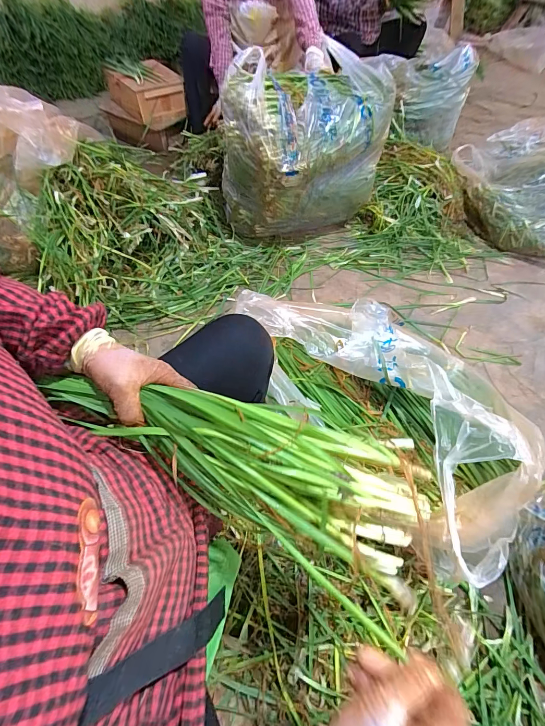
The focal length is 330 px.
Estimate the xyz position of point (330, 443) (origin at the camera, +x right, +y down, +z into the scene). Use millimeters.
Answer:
(64, 87, 362)

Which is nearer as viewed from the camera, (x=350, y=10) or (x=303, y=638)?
(x=303, y=638)

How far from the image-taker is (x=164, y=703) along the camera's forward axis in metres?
0.312

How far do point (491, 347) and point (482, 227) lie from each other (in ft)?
1.963

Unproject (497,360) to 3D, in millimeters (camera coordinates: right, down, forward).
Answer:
(706, -10, 1018)

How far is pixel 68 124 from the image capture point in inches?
42.08

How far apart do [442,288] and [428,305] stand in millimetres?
122

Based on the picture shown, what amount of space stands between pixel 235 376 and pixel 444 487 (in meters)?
0.357

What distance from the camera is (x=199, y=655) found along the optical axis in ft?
1.133

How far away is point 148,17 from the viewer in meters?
1.959

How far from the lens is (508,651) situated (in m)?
0.631

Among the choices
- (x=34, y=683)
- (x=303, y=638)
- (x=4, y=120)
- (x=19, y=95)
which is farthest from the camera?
(x=19, y=95)

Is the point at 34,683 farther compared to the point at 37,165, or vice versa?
the point at 37,165

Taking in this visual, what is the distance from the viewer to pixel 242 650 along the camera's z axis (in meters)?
0.627

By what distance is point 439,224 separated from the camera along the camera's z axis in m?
1.370

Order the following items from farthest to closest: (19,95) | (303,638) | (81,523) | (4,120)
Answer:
1. (19,95)
2. (4,120)
3. (303,638)
4. (81,523)

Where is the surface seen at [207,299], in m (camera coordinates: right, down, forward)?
(-0.215, -0.214, 1.117)

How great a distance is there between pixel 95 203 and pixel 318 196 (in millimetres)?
725

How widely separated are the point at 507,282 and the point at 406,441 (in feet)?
3.825

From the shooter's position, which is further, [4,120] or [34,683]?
[4,120]

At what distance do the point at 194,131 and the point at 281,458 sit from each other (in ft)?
5.602

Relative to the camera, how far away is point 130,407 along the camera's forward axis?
36.6 cm

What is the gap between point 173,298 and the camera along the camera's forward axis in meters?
1.112
